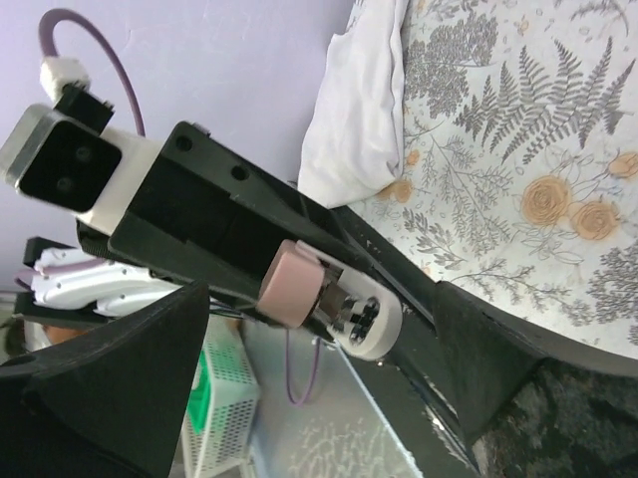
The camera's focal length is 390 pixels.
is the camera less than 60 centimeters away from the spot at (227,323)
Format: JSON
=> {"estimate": false}
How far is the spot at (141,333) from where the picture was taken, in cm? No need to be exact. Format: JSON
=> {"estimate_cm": 9}
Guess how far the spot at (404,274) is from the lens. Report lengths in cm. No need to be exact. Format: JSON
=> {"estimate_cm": 44}
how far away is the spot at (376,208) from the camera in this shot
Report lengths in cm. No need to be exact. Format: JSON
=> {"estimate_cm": 50}
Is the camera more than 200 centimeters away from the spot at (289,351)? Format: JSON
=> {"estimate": false}
